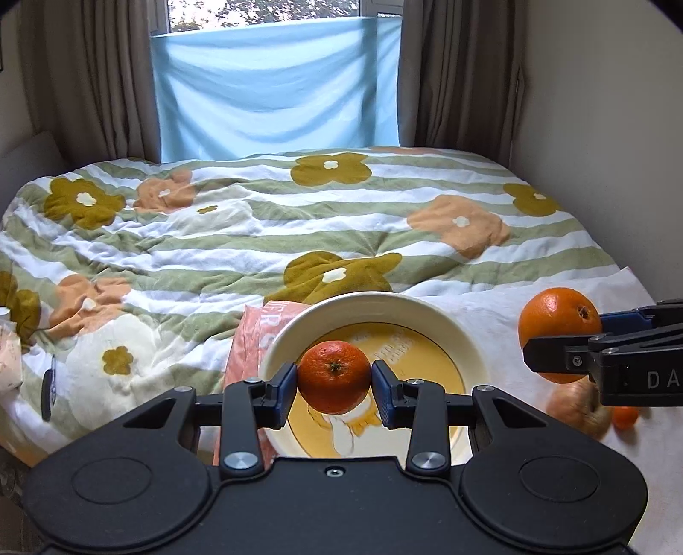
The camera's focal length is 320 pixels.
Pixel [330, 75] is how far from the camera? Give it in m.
It's 1.169 m away.

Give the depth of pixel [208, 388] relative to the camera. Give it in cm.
About 47.8 cm from the camera.

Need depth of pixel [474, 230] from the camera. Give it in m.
Its depth is about 0.773 m.

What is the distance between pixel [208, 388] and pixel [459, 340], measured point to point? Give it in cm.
I get 39.4 cm.

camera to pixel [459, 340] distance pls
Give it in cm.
28.3 cm or so.

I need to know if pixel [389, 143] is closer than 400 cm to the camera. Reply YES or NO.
YES

